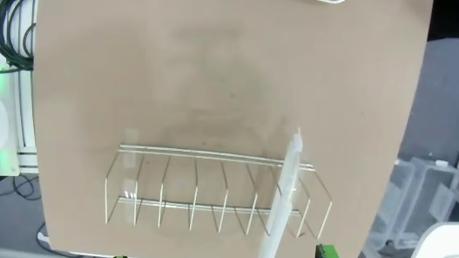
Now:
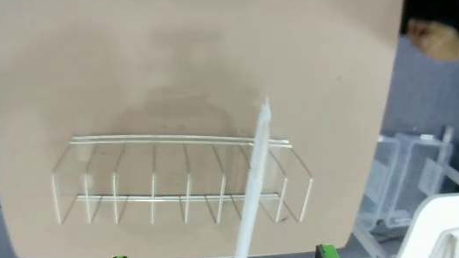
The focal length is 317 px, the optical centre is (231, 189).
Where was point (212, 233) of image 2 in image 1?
[238, 241]
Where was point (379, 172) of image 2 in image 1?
[393, 194]
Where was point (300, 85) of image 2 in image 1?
[328, 117]
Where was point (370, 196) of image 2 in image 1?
[382, 217]
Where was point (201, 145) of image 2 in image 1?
[237, 163]
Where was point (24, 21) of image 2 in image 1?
[83, 33]
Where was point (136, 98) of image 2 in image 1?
[183, 116]
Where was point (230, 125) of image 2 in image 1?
[264, 147]
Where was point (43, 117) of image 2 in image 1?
[94, 124]
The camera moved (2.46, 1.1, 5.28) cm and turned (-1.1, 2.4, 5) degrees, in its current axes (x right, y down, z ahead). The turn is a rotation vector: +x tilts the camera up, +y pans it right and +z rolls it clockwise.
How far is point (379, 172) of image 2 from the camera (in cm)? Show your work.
In image 1: (393, 194)
Lens distortion: too large to triangulate
Depth ≈ 152.1 cm
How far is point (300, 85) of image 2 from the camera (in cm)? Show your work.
In image 1: (328, 117)
Lens distortion: too large to triangulate
Depth ≈ 41.0 cm
